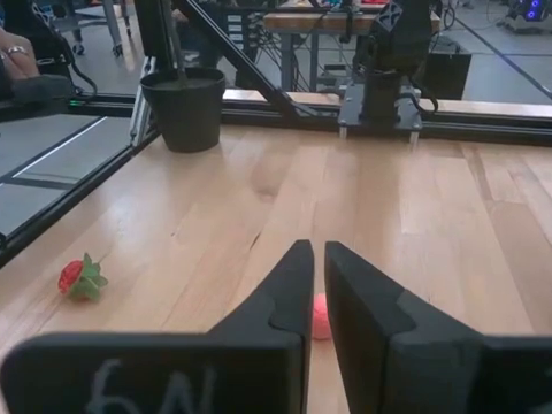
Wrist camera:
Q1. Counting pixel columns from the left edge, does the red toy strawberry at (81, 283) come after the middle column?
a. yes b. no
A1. b.

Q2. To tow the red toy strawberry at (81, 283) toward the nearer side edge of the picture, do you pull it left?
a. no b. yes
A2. b.

